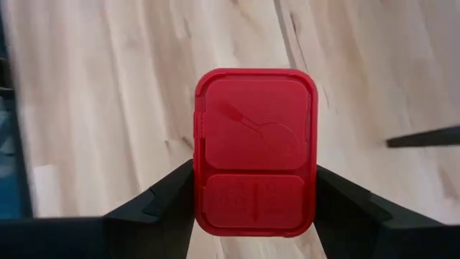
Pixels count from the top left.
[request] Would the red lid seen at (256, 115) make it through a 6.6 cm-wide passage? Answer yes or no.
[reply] yes
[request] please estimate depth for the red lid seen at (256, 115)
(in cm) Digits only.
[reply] 8.6
